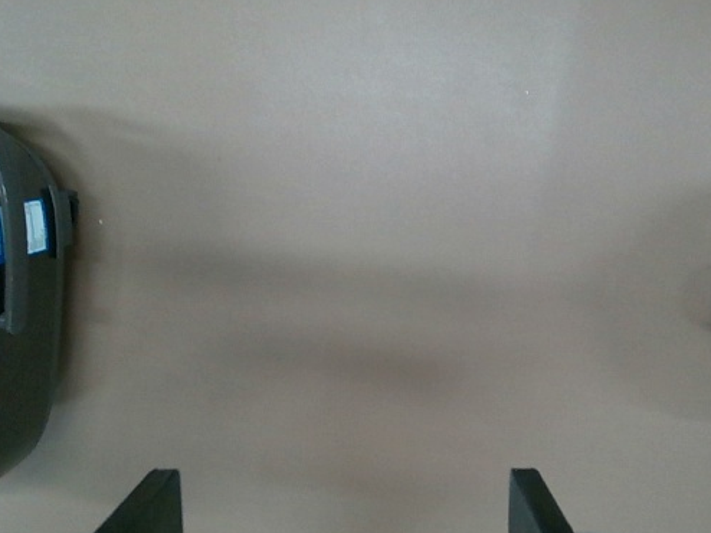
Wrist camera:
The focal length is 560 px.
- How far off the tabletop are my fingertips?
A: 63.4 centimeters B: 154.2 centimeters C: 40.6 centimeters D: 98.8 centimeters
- C
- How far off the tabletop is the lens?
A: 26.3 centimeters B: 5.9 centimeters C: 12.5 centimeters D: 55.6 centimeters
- D
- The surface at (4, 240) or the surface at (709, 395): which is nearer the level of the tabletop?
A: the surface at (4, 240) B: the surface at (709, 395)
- B
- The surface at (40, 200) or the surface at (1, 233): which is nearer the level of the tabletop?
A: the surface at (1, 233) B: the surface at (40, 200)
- B
